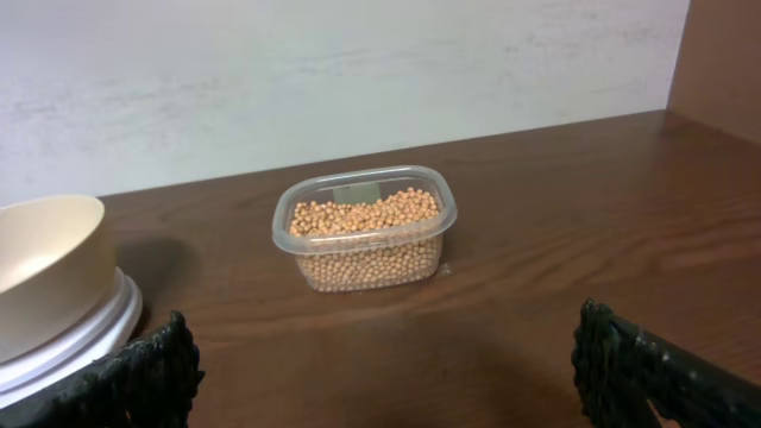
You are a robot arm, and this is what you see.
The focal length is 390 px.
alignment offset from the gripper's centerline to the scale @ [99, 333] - Left by 22 cm / down by 14 cm.
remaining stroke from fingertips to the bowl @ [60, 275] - 15 cm.
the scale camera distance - 30 cm.
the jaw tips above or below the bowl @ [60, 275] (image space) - Below.
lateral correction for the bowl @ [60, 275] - Left.
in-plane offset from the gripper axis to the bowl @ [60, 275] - Left by 22 cm / down by 8 cm.
